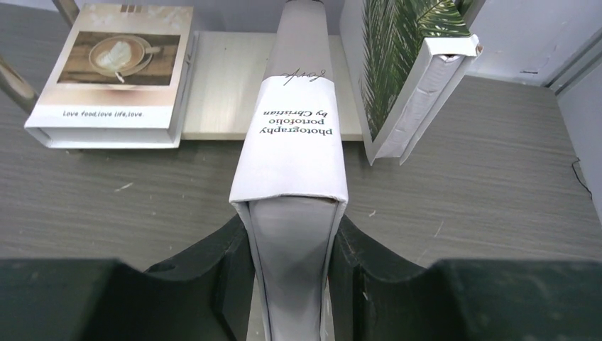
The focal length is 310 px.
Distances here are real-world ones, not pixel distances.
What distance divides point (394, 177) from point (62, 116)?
0.43 meters

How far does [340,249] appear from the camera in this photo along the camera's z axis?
0.10m

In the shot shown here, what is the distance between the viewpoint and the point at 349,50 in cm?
45.5

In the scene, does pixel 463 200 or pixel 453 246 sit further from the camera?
pixel 463 200

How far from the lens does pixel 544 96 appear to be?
1.810 ft

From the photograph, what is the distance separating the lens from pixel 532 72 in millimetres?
577

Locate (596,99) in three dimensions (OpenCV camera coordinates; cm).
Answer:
(48.5, -12.2, 49.2)

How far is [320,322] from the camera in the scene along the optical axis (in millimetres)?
134

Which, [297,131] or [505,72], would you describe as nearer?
[297,131]

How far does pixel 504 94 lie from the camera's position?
54.8 centimetres

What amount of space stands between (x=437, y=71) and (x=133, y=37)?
0.39m

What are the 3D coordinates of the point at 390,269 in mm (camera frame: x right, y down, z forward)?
(22, 22, 72)

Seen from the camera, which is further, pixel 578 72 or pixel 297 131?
pixel 578 72

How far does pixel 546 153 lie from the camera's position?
49.0 cm

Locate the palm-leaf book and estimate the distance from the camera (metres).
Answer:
[397, 71], 0.295 metres

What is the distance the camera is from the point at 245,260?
0.348 feet

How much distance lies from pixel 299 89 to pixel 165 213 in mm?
331

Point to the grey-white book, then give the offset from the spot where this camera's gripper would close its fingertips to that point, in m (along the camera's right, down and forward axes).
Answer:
(294,142), offset (0.002, -0.030, -0.029)

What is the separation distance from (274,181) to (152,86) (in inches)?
13.05
